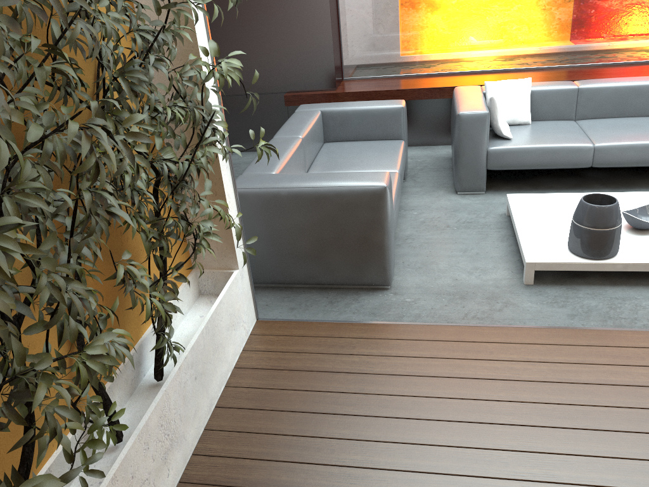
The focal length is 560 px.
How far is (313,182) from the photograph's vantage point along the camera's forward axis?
312 centimetres

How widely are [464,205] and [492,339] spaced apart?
5.58ft

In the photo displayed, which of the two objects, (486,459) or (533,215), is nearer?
(486,459)

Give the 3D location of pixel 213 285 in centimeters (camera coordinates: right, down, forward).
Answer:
(-57, 21, 290)

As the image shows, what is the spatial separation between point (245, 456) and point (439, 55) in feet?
15.2

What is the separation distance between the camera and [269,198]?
10.3ft

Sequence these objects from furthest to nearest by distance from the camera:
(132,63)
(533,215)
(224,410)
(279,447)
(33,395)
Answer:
1. (533,215)
2. (224,410)
3. (279,447)
4. (132,63)
5. (33,395)

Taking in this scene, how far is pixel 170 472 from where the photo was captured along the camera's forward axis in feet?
6.96

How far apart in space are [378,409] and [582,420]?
83cm

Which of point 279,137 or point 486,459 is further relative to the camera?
point 279,137

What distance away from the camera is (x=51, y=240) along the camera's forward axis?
1.20 m

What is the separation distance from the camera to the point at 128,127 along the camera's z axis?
6.32 ft

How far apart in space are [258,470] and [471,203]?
9.15ft

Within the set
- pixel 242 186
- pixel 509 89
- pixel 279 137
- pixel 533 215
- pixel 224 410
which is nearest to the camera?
pixel 224 410

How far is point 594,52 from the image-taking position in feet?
17.8

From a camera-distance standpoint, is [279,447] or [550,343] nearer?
[279,447]

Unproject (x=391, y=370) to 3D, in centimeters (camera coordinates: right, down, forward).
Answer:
(32, 60, 264)

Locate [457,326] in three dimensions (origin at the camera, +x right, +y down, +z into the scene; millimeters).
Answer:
(686, 431, 2905)

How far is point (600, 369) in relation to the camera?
253 centimetres

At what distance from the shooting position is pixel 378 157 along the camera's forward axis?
13.9 feet

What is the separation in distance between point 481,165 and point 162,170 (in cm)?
295

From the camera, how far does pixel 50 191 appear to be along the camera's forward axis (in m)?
1.18

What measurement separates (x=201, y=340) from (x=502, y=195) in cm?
287
